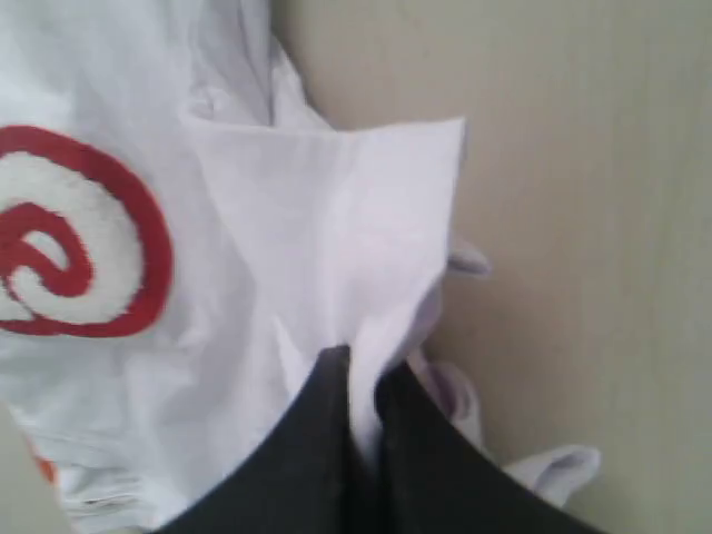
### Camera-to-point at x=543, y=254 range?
Its depth is about 6.4 inches.

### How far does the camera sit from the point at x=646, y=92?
Its depth is about 5.4 inches.

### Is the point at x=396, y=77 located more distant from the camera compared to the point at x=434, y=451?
Yes

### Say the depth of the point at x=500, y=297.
Depth: 6.9 inches.

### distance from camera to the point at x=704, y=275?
Around 5.9 inches.

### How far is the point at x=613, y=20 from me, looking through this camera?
I'd estimate 5.2 inches.

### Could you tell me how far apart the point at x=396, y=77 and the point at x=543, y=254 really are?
Roughly 2.7 inches.

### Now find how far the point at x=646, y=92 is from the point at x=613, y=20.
Straight line: 0.8 inches.

